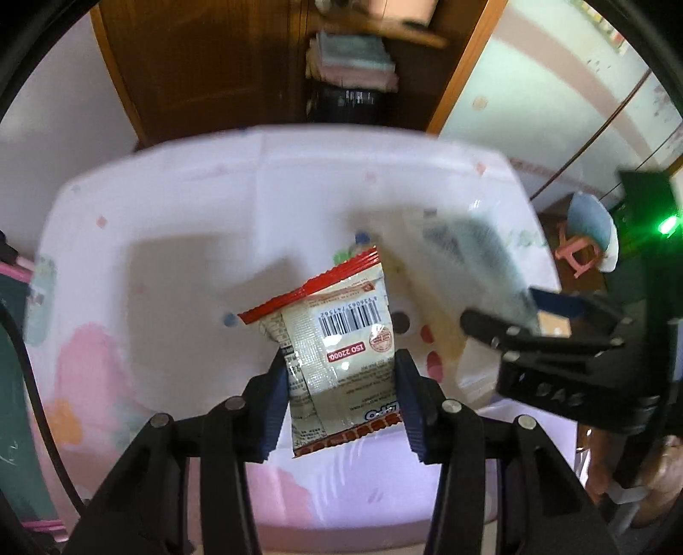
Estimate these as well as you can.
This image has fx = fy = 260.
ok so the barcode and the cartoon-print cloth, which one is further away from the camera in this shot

The cartoon-print cloth.

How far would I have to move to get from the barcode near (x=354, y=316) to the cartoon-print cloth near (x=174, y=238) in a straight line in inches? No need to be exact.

Roughly 7 inches.

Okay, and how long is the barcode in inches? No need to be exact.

Roughly 1 inch.

